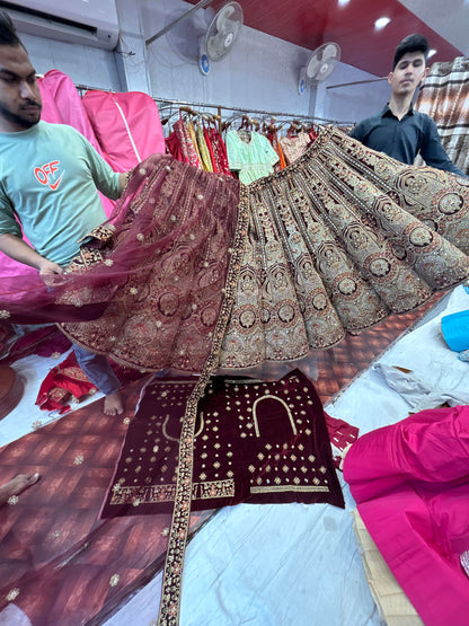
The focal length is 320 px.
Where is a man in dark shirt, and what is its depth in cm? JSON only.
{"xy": [403, 116], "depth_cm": 174.4}
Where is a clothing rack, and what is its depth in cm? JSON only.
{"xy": [233, 109], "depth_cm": 304.5}
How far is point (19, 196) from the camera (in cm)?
117.3
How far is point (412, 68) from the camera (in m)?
1.551
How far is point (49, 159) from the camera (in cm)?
118.1
